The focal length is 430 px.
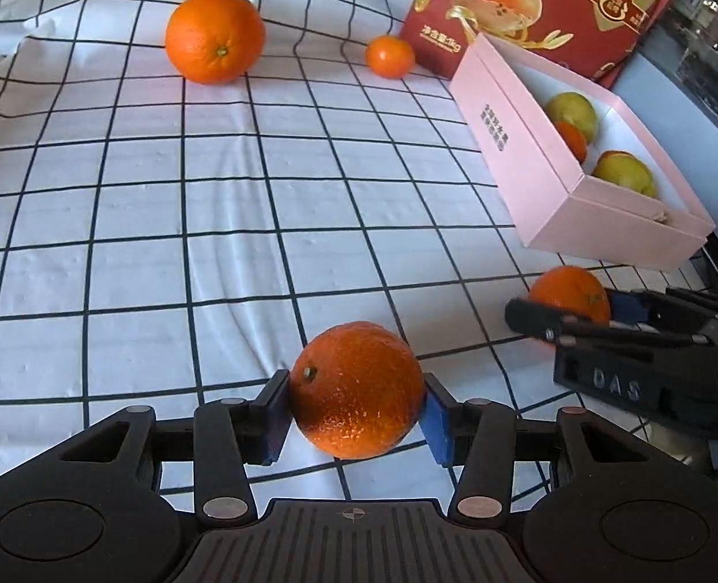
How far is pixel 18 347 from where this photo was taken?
136 mm

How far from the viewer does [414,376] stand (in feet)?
0.412

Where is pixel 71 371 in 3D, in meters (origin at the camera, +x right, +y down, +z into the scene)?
(-0.113, 0.032, 0.141)

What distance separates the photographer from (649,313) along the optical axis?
0.205m

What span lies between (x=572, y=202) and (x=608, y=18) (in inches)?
10.10

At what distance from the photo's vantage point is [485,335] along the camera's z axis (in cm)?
21.7

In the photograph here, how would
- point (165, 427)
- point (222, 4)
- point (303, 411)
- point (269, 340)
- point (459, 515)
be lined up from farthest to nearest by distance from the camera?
point (222, 4), point (269, 340), point (303, 411), point (165, 427), point (459, 515)

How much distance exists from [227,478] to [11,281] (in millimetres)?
161

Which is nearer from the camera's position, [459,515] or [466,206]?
[459,515]

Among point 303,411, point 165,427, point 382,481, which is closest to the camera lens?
point 165,427

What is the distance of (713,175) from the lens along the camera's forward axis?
32.5 centimetres

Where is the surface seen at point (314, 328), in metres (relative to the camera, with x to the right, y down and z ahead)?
(-0.019, 0.016, 0.189)

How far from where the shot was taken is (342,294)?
20.3cm

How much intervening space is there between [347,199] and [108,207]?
0.427 ft

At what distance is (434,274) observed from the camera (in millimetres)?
229

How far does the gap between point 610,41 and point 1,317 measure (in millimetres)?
526

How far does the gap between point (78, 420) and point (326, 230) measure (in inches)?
5.89

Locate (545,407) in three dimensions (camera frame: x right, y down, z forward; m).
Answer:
(0.095, 0.060, 0.202)

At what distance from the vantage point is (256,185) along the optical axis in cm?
22.6

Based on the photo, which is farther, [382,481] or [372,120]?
[372,120]

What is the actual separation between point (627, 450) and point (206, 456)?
8.2 cm

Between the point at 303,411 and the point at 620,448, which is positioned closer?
the point at 620,448

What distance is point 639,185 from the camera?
28.7 centimetres
